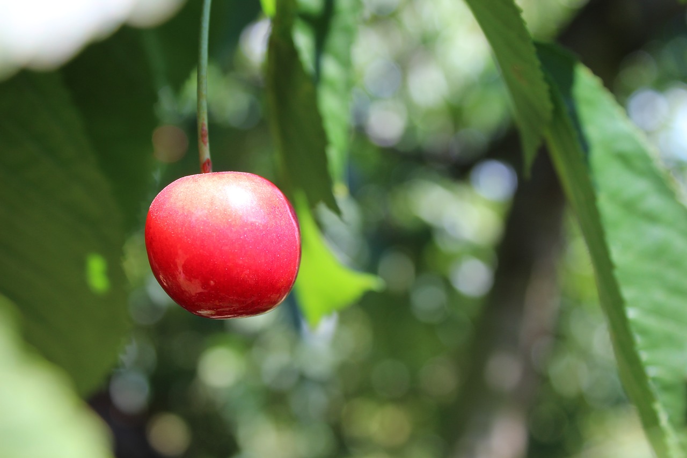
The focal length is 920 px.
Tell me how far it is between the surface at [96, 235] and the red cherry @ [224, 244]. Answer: 5.2 centimetres.
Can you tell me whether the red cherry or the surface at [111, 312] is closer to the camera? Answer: The red cherry.
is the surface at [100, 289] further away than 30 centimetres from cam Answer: No.
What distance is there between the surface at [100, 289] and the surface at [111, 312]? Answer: 0.5 centimetres.
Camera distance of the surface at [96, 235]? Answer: 17.4 centimetres.
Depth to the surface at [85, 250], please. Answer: 17.4 centimetres.
